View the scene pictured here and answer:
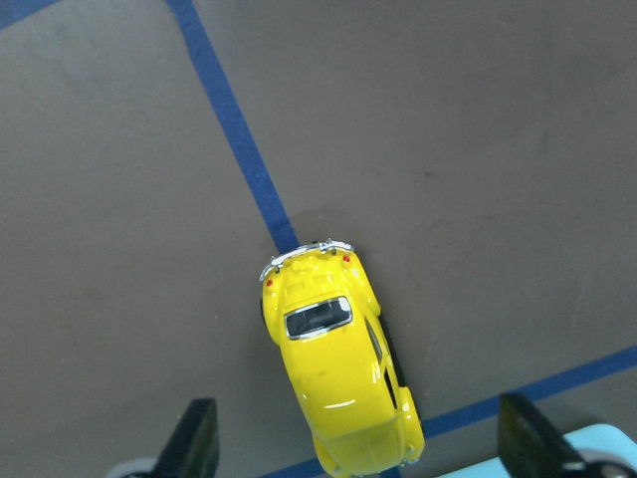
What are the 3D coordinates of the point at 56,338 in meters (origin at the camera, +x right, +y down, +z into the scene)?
(-0.126, 0.048, 0.215)

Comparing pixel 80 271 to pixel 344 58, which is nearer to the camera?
pixel 344 58

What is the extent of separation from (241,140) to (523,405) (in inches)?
5.52

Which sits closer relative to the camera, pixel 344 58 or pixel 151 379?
pixel 344 58

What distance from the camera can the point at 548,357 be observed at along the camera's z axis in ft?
0.683

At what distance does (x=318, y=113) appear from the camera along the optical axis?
18.7 cm

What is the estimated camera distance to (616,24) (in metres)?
0.175

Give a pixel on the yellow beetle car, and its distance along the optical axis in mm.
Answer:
(335,364), 173 mm

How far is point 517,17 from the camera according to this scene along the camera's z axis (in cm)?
17.6

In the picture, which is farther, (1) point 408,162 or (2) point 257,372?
(2) point 257,372

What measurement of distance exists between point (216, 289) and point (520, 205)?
0.136 metres

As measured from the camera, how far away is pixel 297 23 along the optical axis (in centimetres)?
17.9

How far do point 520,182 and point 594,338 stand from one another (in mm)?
80

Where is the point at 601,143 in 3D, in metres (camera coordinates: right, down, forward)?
(0.112, -0.037, 0.186)

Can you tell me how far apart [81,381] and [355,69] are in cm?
19.1

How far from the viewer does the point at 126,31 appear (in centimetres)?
18.2

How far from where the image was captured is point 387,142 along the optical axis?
7.43 inches

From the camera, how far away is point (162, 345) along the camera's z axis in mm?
214
